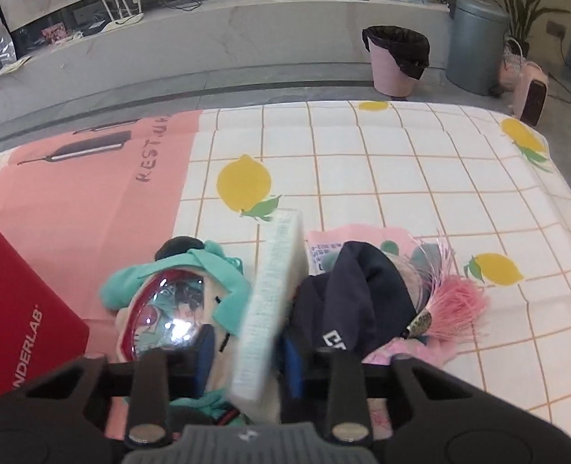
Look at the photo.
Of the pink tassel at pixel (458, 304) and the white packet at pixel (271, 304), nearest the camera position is the white packet.
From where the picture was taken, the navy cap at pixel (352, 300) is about sixteen centimetres away.
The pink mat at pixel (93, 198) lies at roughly twenty-nine centimetres from the camera.
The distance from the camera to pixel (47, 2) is one hundred twenty centimetres.
